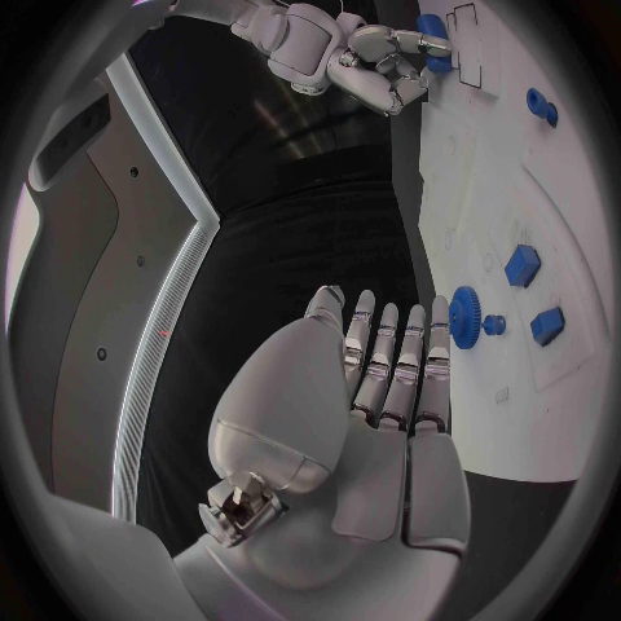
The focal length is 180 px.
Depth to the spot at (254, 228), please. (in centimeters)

132.1 centimeters.

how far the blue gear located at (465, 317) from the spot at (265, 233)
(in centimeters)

Roughly 128.7 centimeters in a straight line.

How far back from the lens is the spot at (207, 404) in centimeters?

It's 84.7 centimeters away.

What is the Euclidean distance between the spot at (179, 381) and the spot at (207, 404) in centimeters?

Straight line: 37.5 centimeters.

